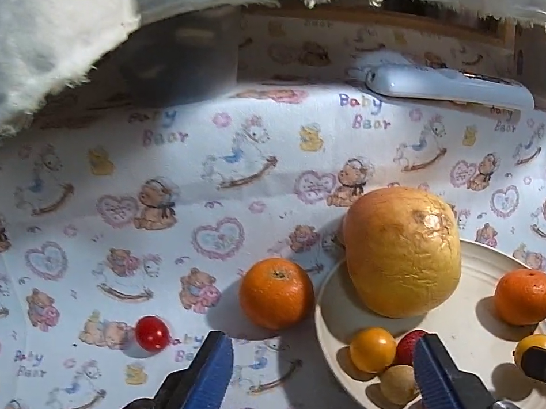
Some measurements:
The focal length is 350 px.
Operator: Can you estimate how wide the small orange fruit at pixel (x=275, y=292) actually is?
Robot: Probably around 4.8 centimeters.
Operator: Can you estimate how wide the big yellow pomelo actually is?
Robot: Probably around 7.1 centimeters.
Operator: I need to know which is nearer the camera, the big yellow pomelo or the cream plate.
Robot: The big yellow pomelo, I think.
